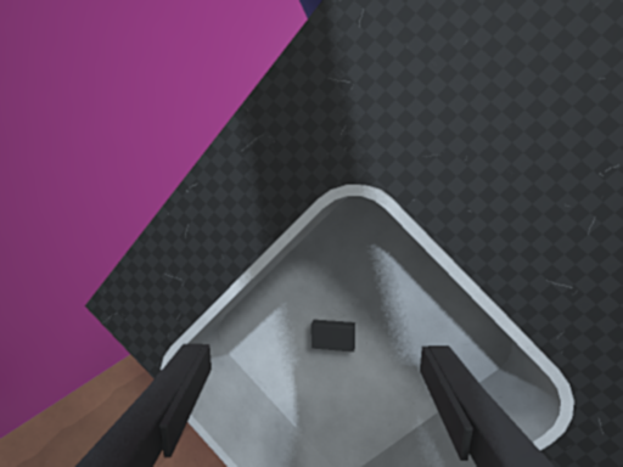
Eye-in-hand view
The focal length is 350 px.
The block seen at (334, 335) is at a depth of 279mm.
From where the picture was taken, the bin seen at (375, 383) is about 289mm away.
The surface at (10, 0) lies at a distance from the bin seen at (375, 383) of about 1763mm.
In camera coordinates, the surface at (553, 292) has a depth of 255mm.
